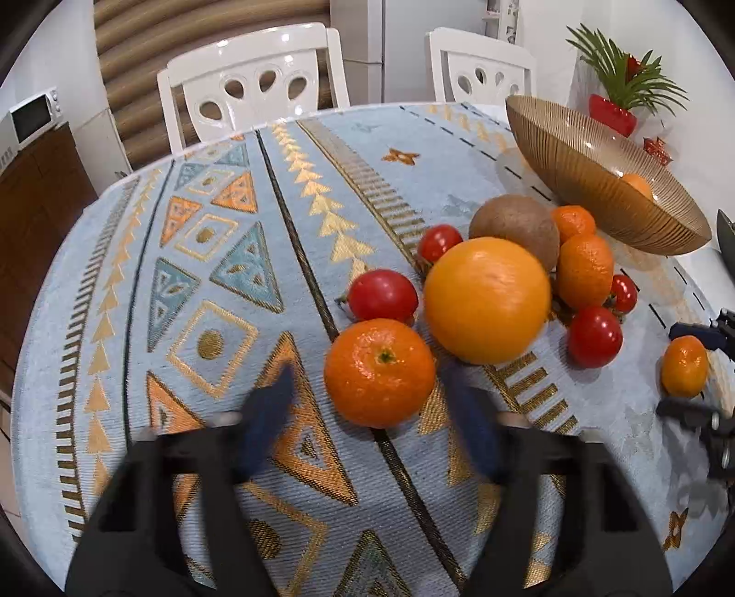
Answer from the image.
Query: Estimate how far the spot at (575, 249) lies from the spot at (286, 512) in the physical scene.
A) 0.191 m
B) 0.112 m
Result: A)
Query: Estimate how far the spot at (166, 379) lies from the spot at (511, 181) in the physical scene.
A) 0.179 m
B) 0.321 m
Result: B)
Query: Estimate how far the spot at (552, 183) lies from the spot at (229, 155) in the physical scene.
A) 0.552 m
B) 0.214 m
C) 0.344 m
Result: C)
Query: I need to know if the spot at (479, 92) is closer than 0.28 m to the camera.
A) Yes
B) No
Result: B)
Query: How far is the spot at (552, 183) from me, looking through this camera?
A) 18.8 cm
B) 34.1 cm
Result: A)
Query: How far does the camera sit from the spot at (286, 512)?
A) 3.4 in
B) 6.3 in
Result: A)
